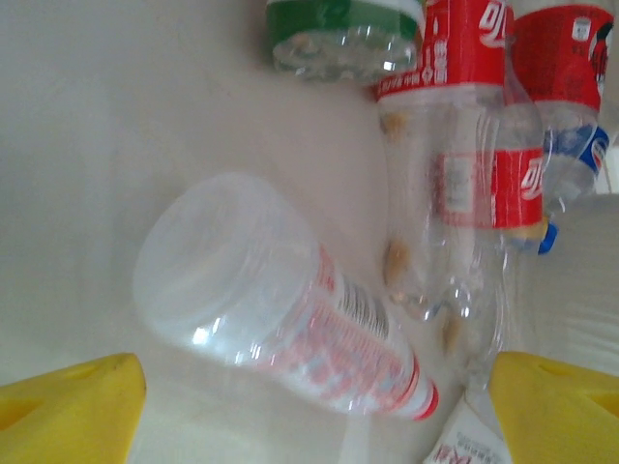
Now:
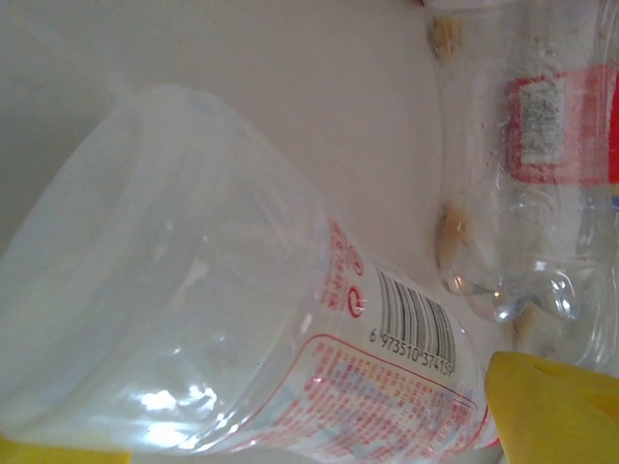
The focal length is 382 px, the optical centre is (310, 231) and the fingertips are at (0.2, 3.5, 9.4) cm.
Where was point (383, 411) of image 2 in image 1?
[345, 351]
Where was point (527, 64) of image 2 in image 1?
[447, 145]
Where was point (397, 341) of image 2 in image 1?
[352, 313]
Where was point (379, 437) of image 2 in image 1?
[344, 369]
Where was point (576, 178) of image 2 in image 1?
[473, 223]
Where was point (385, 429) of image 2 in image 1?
[347, 364]
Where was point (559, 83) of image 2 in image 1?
[466, 159]
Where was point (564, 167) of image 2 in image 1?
[467, 215]
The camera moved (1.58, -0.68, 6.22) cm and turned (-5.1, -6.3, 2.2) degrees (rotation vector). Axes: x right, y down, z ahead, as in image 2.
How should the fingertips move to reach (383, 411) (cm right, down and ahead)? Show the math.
Match in image 1: (345, 351)
Lens distortion: small
Without the rotation = (345, 351) rotated by (5.1, 6.3, -2.2) degrees = (391, 314)
Parallax in y = 314 - 411 = -97 px
Pixels from centre = 314 - 231 = 83 px
Depth = (focal length * move down - pixels from centre * move ahead) / parallax = (382 * (-0.68) - 83 * 6.22) / (-97) = (-259.76 - 516.26) / (-97) = -776.02 / (-97) = 8.0 cm
Right of the camera = (x - centre x) * depth / focal length = (383 - 310) * 8.0 / 382 = 1.5 cm
Down from the camera = (y - centre y) * depth / focal length = (411 - 231) * 8.0 / 382 = 3.8 cm
Offset = (right, down, depth) - fingertips = (1.5, 3.8, 8.0) - (0.2, 3.5, 9.4) = (1.3, 0.3, -1.4) cm
Between the fingers? yes
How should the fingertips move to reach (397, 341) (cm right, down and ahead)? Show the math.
Match in image 1: (352, 313)
Lens distortion: small
Without the rotation = (352, 313) rotated by (5.1, 6.3, -2.2) degrees = (397, 277)
Parallax in y = 277 - 341 = -64 px
Pixels from centre = 277 - 231 = 46 px
Depth = (focal length * move down - pixels from centre * move ahead) / parallax = (382 * (-0.68) - 46 * 6.22) / (-64) = (-259.76 - 286.12) / (-64) = -545.88 / (-64) = 8.5 cm
Right of the camera = (x - centre x) * depth / focal length = (397 - 310) * 8.5 / 382 = 1.9 cm
Down from the camera = (y - centre y) * depth / focal length = (341 - 231) * 8.5 / 382 = 2.4 cm
Offset = (right, down, depth) - fingertips = (1.9, 2.4, 8.5) - (0.2, 3.5, 9.4) = (1.7, -1.1, -0.9) cm
Between the fingers? maybe
